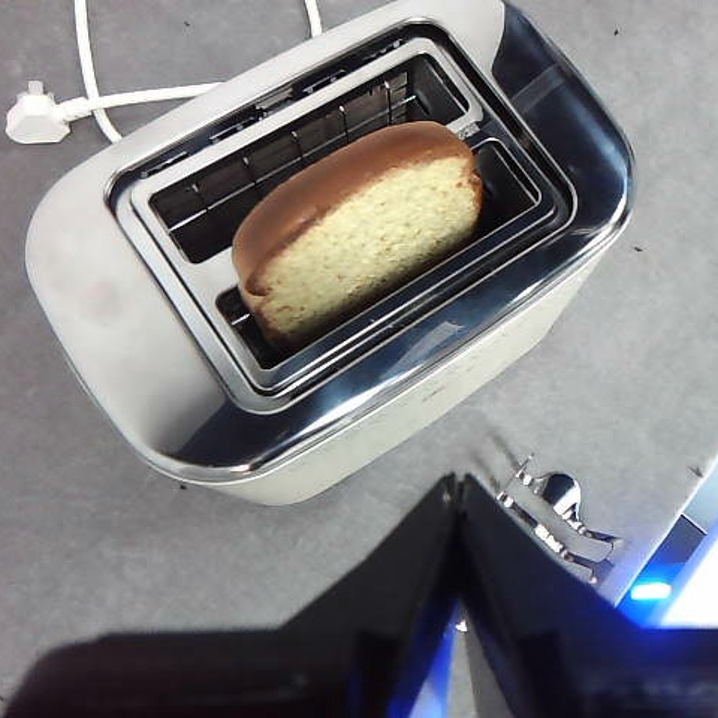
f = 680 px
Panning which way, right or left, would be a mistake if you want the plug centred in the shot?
right
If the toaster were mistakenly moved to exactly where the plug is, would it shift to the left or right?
left
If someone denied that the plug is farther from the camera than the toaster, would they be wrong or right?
wrong
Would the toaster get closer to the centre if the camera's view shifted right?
no
